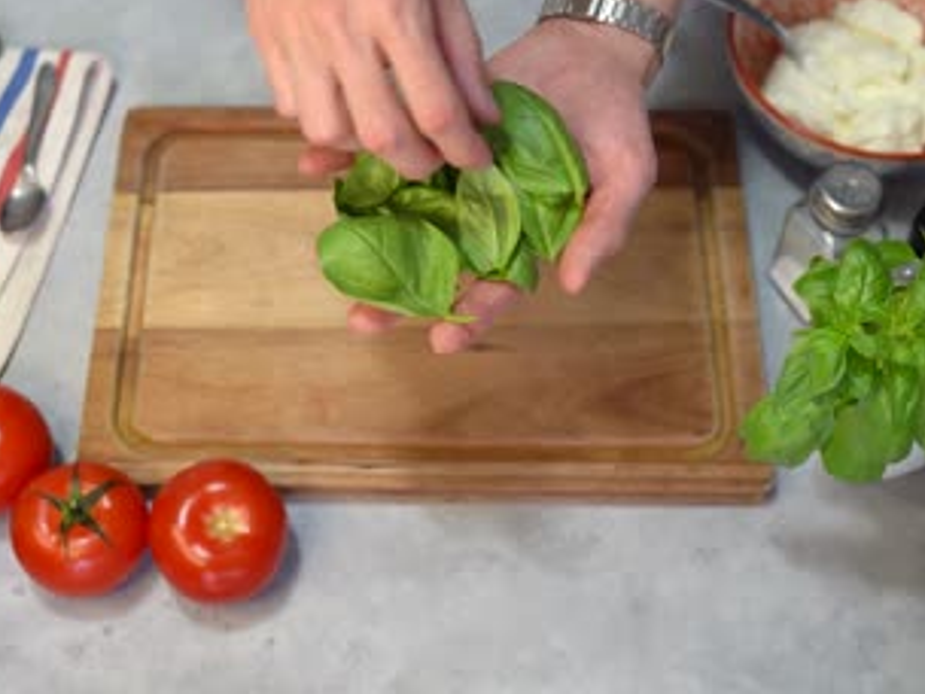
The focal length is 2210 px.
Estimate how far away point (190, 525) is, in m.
1.12
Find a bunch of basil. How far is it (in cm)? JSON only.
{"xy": [902, 372], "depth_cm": 103.0}
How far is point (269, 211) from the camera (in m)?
1.26
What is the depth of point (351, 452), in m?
1.18
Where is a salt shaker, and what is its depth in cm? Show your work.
Location: (826, 226)
Opposite edges: (777, 287), (868, 168)
Size in the image = sqrt((868 - 777)**2 + (287 - 168)**2) = 150 px
True size ~ 8.1 cm
Distance = focal length * true size / size in the image = 2210 * 8.1 / 150 = 119.3 cm
